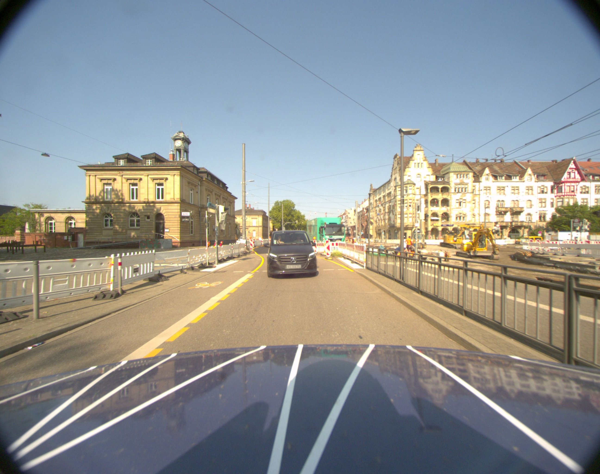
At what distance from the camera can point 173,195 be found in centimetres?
2650

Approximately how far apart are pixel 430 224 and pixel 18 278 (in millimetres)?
61261

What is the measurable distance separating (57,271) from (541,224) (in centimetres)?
8337

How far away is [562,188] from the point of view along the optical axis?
5268 cm

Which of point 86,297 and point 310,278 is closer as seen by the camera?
point 86,297

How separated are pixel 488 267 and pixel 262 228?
6606 centimetres

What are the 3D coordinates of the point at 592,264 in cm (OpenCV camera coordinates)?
(1624, 140, 1173)

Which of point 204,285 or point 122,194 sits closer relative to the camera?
point 204,285

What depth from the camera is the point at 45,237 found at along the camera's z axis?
27.5 m

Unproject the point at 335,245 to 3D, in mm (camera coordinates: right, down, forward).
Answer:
(2643, 442, 16045)

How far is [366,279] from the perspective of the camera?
7353 mm

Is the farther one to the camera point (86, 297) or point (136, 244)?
point (136, 244)

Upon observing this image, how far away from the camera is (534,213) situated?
53.9 m

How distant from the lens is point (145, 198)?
26.5 metres

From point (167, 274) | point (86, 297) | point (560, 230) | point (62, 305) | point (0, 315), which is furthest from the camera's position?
point (560, 230)

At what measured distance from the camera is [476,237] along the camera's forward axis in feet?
65.8

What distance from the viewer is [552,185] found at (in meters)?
53.9

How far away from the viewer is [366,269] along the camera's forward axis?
9.23m

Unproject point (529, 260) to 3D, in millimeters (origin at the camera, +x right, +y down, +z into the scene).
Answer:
(17619, 1597, 16268)

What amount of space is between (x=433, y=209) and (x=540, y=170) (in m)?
33.0

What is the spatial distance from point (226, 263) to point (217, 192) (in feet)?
89.5

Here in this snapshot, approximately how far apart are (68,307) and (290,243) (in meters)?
7.61

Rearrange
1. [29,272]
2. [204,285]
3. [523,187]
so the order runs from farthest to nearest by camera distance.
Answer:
[523,187] → [204,285] → [29,272]
